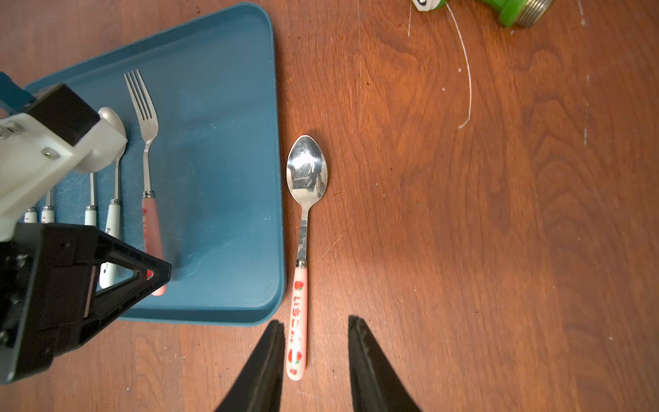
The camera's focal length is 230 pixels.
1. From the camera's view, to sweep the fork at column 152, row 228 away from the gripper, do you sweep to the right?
No
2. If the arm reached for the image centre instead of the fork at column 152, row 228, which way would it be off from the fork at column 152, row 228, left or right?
Right
